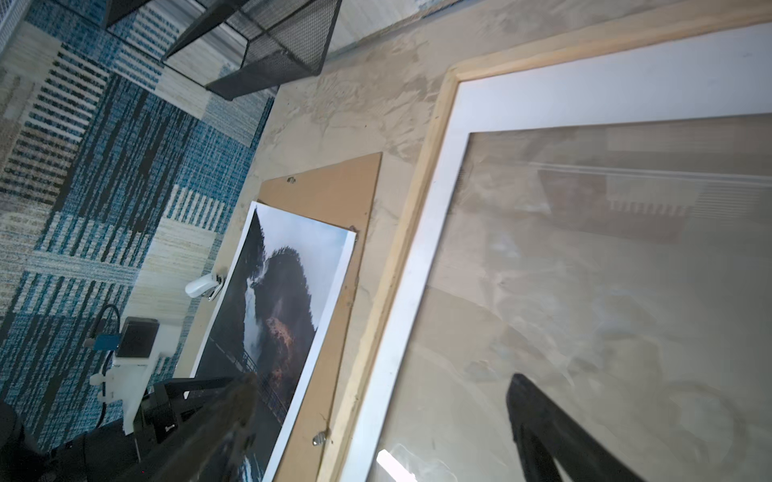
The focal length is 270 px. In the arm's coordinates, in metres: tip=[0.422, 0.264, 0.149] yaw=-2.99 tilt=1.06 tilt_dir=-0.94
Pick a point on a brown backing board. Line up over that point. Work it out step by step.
Brown backing board: at (331, 193)
Where the gripper would land: (497, 378)
Offset right in the image ≈ -0.179 m
Offset up in the image ≈ 0.208 m
Image right, in the arm's axes = (cos(yaw), sin(yaw)) = (cos(-2.99), sin(-2.99)) = (-0.989, -0.151)
Image up, in the arm's axes = (-sin(yaw), cos(yaw)) = (0.151, -0.989)
Move = offset right · image right + offset up · image up = -0.179 · (-0.989, -0.151) + 0.208 · (0.151, -0.989) = (0.208, -0.179) m
New position = tip + move = (0.422, 0.264) + (0.208, -0.179) = (0.630, 0.085) m
Distance to move = √(0.208² + (-0.179)²) = 0.274 m
Lined up before the move (within 0.02 m)? 0.274 ≥ 0.02, so no
